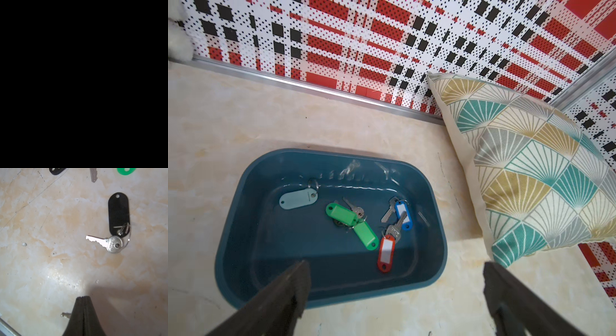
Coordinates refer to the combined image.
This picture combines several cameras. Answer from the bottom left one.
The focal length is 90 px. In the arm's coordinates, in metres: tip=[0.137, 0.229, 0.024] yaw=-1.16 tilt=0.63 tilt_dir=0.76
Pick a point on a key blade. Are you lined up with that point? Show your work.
Key blade: at (65, 315)
Going straight down, the gripper lands at: (86, 298)
Error right in the picture ≈ -0.026 m
Error up in the picture ≈ -0.020 m
Picture right, in the arm's axes = (cos(yaw), sin(yaw)) = (cos(-1.16), sin(-1.16)) = (0.399, -0.917)
Picture up, in the arm's axes = (-sin(yaw), cos(yaw)) = (0.917, 0.399)
Move = error right · picture right + error up · picture up = -0.026 · (0.399, -0.917) + (-0.020) · (0.917, 0.399) = (-0.029, 0.016) m
New position = tip + move = (0.137, 0.229) + (-0.029, 0.016) = (0.108, 0.245) m
Distance to move = √((-0.029)² + 0.016²) = 0.033 m
Lined up (within 0.02 m)? 0.033 ≥ 0.02, so no
